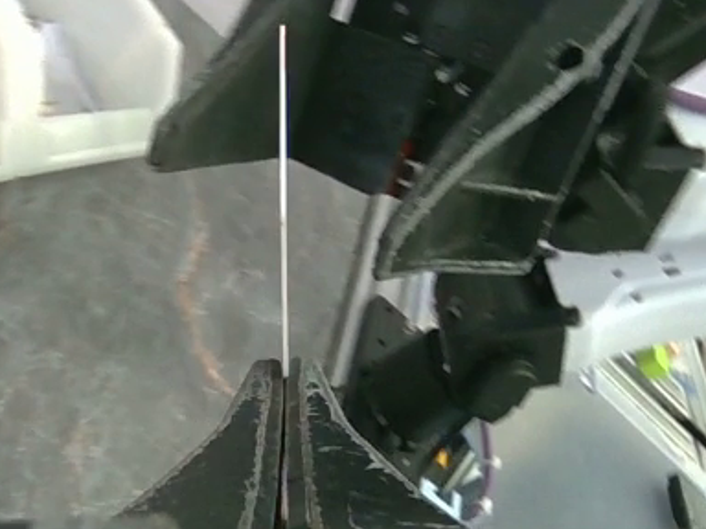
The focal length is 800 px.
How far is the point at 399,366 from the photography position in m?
0.52

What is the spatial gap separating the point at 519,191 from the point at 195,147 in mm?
93

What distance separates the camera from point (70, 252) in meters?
0.43

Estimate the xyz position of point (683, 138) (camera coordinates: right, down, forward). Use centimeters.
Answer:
(15.0, -5.7, 37.3)

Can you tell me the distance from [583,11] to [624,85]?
0.12 m

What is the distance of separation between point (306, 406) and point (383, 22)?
7.38 inches

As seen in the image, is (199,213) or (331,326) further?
(331,326)

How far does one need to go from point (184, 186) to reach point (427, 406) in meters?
0.22

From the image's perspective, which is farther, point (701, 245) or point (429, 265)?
point (701, 245)

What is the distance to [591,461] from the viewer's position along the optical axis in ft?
2.44

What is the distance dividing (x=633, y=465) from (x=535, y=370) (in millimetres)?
403

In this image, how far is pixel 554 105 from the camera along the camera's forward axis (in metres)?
0.23

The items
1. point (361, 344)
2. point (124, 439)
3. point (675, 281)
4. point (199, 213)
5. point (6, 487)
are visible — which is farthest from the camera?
point (361, 344)

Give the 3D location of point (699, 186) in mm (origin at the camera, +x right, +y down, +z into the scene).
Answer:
(157, -36, 374)

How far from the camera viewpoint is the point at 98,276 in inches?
17.10

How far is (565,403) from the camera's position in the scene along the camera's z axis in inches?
30.38

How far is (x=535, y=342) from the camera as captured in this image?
454 mm

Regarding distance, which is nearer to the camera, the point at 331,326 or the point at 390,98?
the point at 390,98

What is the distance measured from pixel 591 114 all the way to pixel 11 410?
27.6cm

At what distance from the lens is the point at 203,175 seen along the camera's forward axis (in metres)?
0.56

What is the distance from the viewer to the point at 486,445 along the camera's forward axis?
61.6cm

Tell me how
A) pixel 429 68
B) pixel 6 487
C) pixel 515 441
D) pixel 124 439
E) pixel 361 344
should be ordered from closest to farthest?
pixel 429 68 < pixel 6 487 < pixel 124 439 < pixel 361 344 < pixel 515 441

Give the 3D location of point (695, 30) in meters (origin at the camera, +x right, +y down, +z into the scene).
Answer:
(0.130, -0.089, 0.312)
